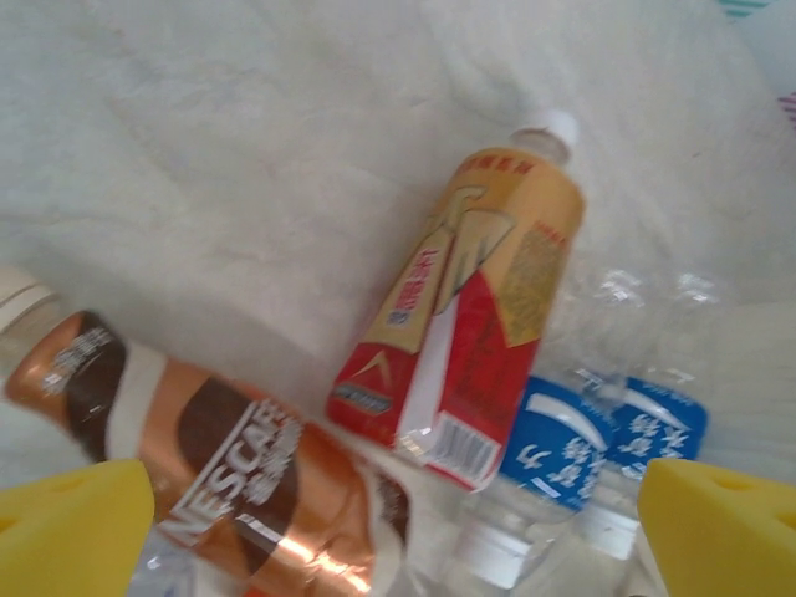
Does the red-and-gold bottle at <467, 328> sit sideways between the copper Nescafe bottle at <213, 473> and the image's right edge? yes
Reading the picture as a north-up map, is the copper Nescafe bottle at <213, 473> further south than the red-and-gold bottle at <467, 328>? yes
